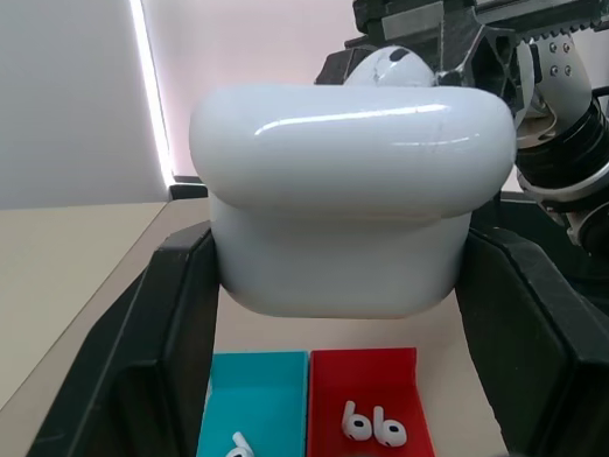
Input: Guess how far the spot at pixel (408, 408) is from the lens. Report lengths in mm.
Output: Depth: 294 millimetres.
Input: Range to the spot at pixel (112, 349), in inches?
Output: Its depth is about 2.5 inches.
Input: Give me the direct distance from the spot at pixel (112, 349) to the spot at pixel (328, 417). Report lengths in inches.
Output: It comes to 10.0 inches.
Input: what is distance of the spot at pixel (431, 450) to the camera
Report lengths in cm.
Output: I'd estimate 26.3 centimetres.
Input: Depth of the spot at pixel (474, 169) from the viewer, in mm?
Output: Close to 69 millimetres.
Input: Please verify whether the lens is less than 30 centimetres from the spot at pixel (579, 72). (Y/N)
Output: Y.
